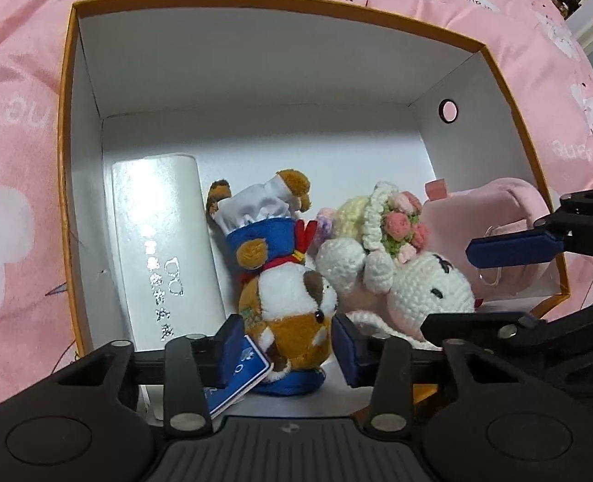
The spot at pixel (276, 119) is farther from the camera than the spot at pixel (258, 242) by 9.1 centimetres.
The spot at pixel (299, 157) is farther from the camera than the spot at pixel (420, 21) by 7.0 centimetres.
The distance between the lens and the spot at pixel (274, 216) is 18.5 centimetres.
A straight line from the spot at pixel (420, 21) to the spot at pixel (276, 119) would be 14.0 centimetres long.
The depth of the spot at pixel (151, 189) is 19.1 centimetres.
